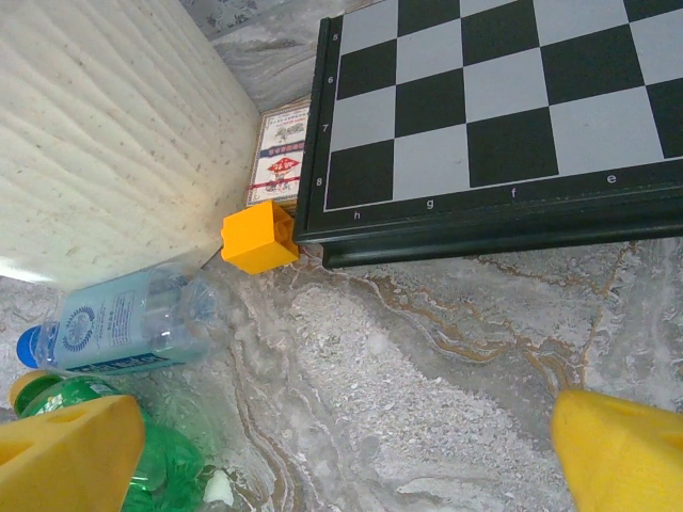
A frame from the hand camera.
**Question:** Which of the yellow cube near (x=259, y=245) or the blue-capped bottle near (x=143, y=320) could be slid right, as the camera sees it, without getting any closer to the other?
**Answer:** the yellow cube

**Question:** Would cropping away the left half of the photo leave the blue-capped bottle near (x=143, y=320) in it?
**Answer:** no

